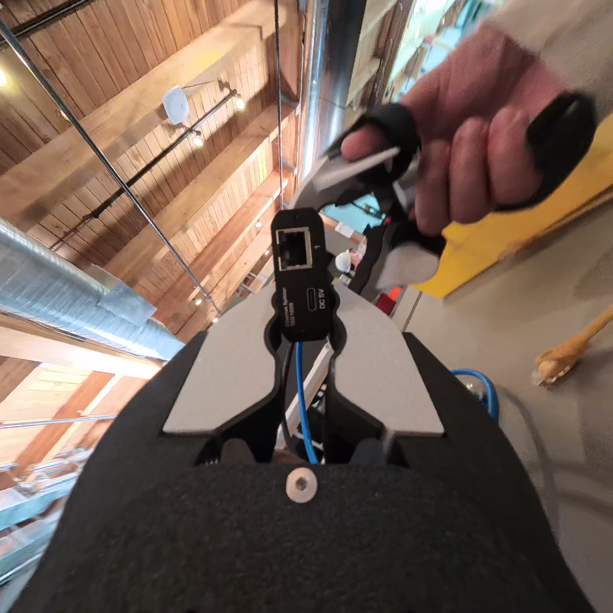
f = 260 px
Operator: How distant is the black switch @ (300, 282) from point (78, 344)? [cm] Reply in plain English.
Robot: Around 349 centimetres.
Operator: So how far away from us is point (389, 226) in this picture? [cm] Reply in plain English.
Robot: Looks like 21 centimetres.
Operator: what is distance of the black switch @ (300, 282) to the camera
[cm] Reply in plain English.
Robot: I'd estimate 10 centimetres.
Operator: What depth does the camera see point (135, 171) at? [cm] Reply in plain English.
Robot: About 278 centimetres from the camera.
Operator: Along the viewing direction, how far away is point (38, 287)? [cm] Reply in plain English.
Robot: Depth: 168 centimetres.
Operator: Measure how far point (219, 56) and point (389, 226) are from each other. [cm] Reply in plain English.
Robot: Roughly 348 centimetres.
